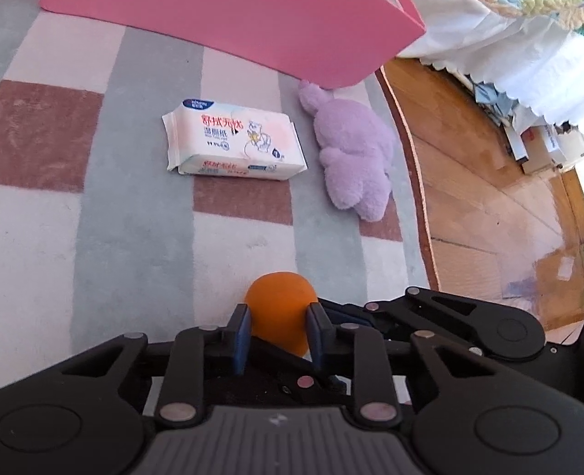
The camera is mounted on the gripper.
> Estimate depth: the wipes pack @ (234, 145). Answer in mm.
Its depth is about 191 mm.
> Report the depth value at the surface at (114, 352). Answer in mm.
About 84 mm.
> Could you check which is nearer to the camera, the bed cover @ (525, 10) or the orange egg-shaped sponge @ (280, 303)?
The orange egg-shaped sponge, I think.
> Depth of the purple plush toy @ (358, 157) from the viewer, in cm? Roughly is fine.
Maybe 24 cm.
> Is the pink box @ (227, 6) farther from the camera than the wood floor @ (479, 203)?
No.
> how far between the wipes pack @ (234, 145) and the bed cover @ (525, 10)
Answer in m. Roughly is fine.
They're about 0.49 m apart.
